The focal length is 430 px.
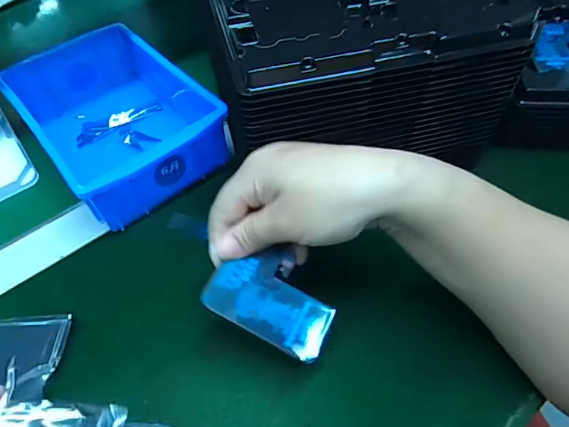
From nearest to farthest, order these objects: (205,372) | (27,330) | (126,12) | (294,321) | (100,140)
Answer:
(294,321)
(205,372)
(27,330)
(100,140)
(126,12)

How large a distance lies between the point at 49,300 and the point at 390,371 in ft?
0.830

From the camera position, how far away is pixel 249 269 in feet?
0.855

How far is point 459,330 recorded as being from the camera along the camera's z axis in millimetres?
270

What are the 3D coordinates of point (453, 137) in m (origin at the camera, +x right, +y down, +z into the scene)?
(0.138, -0.062, 0.349)

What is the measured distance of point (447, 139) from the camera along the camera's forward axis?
0.349 meters

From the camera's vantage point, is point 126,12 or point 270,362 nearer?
point 270,362

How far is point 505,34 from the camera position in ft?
0.917

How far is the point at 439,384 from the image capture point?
0.869 feet

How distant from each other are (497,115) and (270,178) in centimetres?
21.4

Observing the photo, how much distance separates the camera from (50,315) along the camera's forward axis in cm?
31.5

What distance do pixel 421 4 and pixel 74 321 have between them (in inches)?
13.29

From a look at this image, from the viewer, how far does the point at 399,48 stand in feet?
0.894

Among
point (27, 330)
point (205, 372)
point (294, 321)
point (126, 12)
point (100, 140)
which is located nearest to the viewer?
point (294, 321)

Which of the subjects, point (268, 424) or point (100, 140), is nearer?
point (268, 424)

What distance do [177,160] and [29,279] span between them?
149mm

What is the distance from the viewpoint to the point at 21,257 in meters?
0.349

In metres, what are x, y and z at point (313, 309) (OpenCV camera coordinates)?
(0.017, 0.058, 0.258)

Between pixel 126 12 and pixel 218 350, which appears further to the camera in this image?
pixel 126 12

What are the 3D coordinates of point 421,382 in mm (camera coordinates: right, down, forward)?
(84, 104, 266)

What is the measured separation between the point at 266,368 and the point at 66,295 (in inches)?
6.52

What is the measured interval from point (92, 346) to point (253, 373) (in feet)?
0.370

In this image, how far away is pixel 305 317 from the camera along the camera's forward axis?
25.6cm
